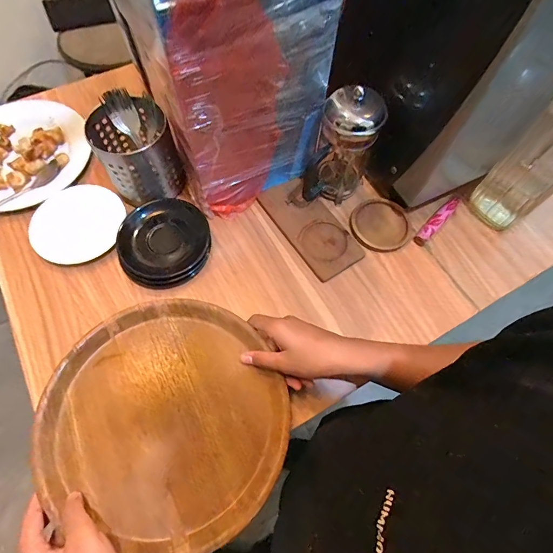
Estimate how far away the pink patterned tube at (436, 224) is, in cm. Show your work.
Edge pixels: (459, 197), (416, 243)
Physical size: about 10.7 cm
Size in the image = sqrt((459 - 416)^2 + (243 - 197)^2) = 63 px
Focal length: about 350 px
Distance = focal length * physical size / size in the image = 350 * 10.7 / 63 = 59.4 cm
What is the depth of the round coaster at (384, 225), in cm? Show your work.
Edge pixels: (349, 226), (410, 226)
Physical size: about 10.5 cm
Size in the image = 410 - 349 = 61 px
Distance = focal length * physical size / size in the image = 350 * 10.5 / 61 = 60.2 cm
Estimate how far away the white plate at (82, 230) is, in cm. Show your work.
Edge pixels: (29, 225), (121, 225)
Physical size: about 15.2 cm
Size in the image = 121 - 29 = 92 px
Distance = focal length * physical size / size in the image = 350 * 15.2 / 92 = 57.8 cm
